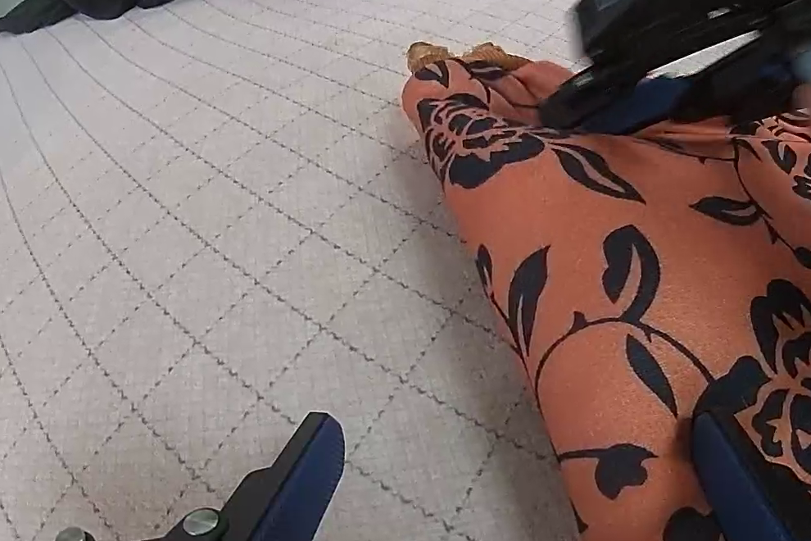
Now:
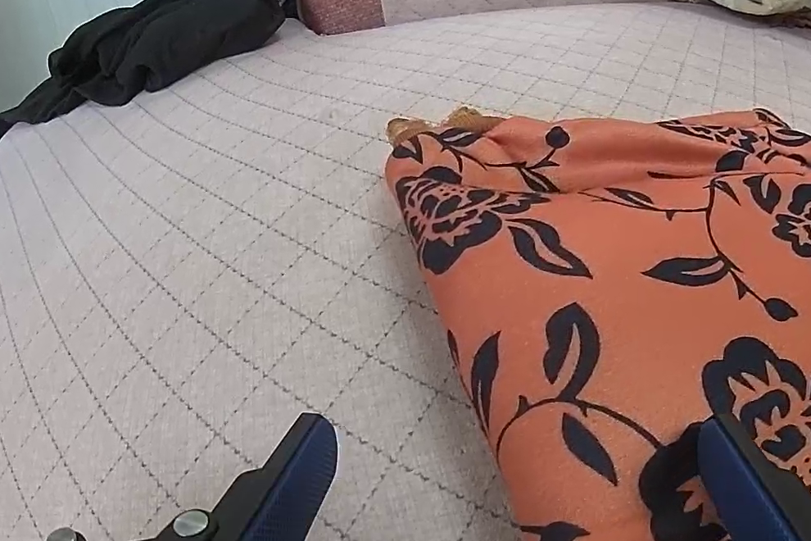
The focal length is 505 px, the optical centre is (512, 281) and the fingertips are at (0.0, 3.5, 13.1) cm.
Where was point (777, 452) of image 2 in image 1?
out of view
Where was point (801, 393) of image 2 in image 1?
out of view
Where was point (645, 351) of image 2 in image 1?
[699, 281]
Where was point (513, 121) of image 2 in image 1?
[537, 65]
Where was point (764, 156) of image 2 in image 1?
[774, 130]
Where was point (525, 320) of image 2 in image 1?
[579, 236]
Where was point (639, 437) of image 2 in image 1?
[693, 367]
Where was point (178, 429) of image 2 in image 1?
[151, 335]
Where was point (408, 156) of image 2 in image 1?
[432, 79]
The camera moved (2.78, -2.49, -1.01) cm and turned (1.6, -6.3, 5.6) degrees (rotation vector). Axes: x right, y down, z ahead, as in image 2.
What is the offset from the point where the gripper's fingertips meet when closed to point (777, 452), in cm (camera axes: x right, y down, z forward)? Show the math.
Same point in image 1: out of view, so can't triangulate
Estimated depth ~ 11.3 cm
Right of the camera ~ 6.9 cm
Down from the camera ~ 4.4 cm
Offset = (right, down, depth) - fingertips = (6.9, 4.4, 11.3) - (0.0, 3.5, 13.1) = (6.9, 0.9, -1.8) cm
If I closed now, would that point be between the fingertips? no
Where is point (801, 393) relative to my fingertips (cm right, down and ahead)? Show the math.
Same point in image 1: out of view, so can't triangulate
Estimated depth ~ 12.3 cm
Right of the camera ~ 8.1 cm
Down from the camera ~ 3.2 cm
Offset = (right, down, depth) - fingertips = (8.1, 3.2, 12.3) - (0.0, 3.5, 13.1) = (8.1, -0.3, -0.8) cm
If I closed now, would that point be between the fingertips? no
